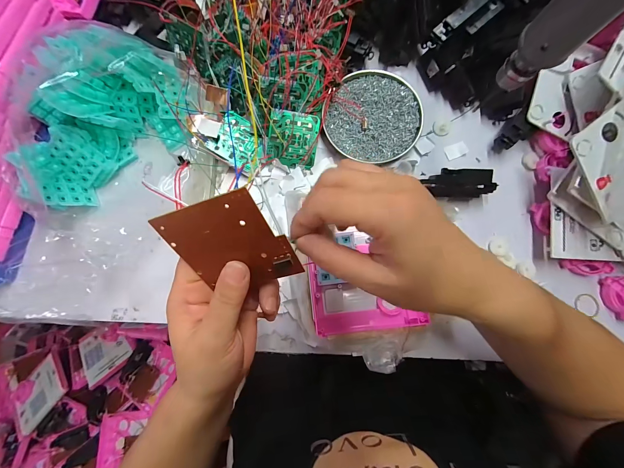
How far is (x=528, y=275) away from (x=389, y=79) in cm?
32.6

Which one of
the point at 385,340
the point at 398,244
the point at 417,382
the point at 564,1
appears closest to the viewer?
the point at 398,244

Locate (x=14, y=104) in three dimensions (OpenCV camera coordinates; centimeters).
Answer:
(-36.9, -16.0, 33.7)

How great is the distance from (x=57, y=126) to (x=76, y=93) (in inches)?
2.51

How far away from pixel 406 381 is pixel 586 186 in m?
0.31

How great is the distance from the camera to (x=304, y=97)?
1.195ft

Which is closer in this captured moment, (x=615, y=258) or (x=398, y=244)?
(x=398, y=244)

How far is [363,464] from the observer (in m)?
0.22

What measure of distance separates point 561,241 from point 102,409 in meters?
0.98

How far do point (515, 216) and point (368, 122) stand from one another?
242 mm

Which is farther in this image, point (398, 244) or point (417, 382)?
point (417, 382)

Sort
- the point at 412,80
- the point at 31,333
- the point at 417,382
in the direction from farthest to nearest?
the point at 31,333 → the point at 412,80 → the point at 417,382

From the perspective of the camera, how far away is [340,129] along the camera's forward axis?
388mm

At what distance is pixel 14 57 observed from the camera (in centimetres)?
32.8

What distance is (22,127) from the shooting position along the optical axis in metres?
0.35

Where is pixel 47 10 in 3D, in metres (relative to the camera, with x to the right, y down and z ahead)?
(-0.339, -0.286, 0.348)

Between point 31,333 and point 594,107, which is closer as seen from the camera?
point 594,107

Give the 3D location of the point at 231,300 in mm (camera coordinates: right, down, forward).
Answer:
(-53, 44, 180)

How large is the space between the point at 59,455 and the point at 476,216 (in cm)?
101.9

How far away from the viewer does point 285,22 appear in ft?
1.13

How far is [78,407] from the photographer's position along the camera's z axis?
722 millimetres

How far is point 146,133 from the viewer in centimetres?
38.7

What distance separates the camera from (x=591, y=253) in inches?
13.05
